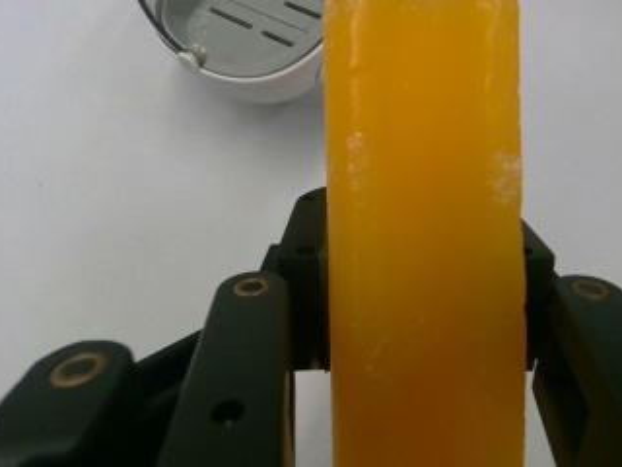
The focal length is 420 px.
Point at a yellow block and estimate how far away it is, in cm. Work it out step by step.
Position in the image: (428, 329)
Edge pixels: (330, 235), (520, 231)
Size in the image = √((520 - 330)² + (235 - 231)²) = 190 px
True size ≈ 3.4 cm
Distance from the camera = focal length × true size / size in the image = 420 × 3.4 / 190 = 7.5 cm
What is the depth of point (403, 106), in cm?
7.2
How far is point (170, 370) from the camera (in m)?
0.071
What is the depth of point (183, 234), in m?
0.201
